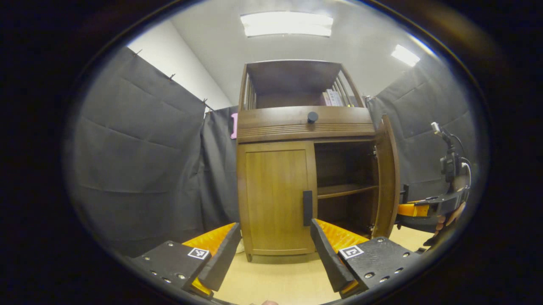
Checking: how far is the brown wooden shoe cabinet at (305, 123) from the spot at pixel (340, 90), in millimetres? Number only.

550

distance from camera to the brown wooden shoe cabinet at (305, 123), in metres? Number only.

0.544

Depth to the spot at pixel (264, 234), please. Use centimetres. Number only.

47.3

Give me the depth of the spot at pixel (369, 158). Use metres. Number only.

0.541

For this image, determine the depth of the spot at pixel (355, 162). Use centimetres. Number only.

69.6

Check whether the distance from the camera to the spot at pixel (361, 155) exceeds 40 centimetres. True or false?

True

